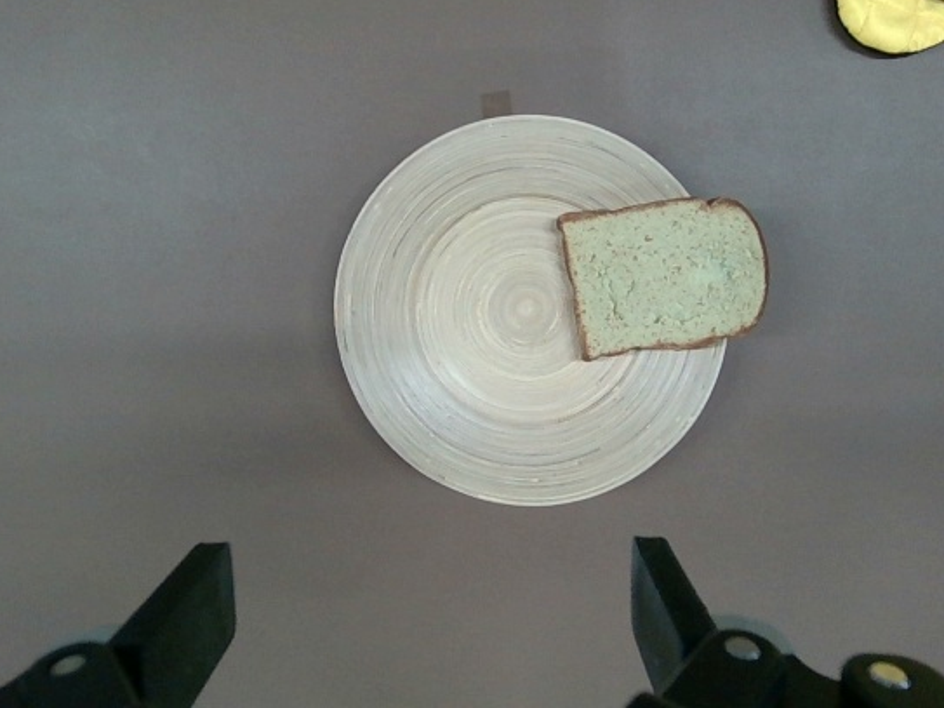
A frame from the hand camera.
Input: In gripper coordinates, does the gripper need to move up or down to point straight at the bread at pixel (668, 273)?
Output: up
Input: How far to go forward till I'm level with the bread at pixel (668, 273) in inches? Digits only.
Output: 13.0
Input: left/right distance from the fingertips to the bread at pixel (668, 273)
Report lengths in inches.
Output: right by 5.8
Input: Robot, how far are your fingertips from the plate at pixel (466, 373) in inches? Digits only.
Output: 15.1
